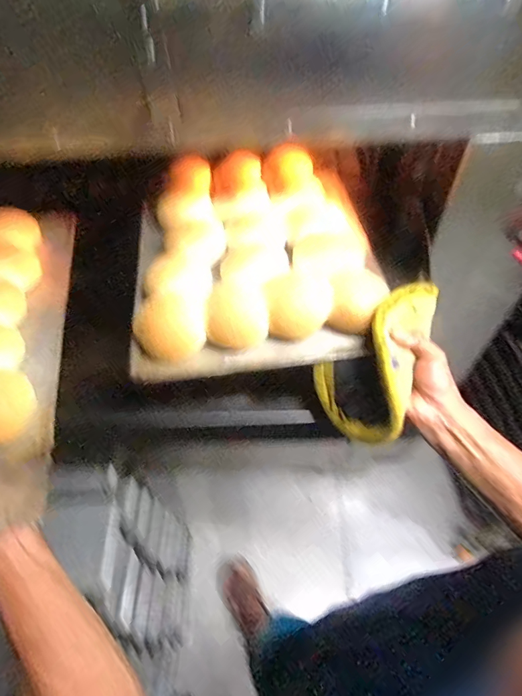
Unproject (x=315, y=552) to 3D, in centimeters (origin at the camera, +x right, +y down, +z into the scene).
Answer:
(17.7, 66.4, 130.8)

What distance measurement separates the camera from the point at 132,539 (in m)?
0.780

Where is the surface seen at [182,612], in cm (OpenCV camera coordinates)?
(-21.1, 70.9, 108.2)

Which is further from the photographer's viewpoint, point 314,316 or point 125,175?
point 125,175

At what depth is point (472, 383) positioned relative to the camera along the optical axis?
43.13 inches

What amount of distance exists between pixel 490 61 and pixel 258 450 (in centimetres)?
120.9

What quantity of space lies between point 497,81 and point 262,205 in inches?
12.16

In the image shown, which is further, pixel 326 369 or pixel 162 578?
pixel 162 578

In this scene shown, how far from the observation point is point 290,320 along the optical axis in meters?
0.492

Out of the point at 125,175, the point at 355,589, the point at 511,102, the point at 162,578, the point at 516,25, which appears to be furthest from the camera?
the point at 355,589

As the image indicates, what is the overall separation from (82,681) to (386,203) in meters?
0.698

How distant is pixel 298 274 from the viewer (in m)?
0.527

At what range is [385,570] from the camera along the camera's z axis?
126.0 centimetres

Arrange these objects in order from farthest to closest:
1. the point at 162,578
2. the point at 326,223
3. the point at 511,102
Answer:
the point at 162,578 → the point at 326,223 → the point at 511,102

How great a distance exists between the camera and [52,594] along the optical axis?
15.25 inches

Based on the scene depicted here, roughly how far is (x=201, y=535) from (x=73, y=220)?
100.6 centimetres

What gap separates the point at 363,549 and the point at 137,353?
114.4cm

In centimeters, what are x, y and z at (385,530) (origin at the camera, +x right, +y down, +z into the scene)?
(40.3, 58.9, 130.0)

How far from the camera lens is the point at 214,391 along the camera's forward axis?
568mm

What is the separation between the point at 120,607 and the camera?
70.4 cm

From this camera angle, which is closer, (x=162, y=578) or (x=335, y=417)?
(x=335, y=417)

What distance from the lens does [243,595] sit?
1125 millimetres

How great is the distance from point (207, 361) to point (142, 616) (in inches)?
26.09
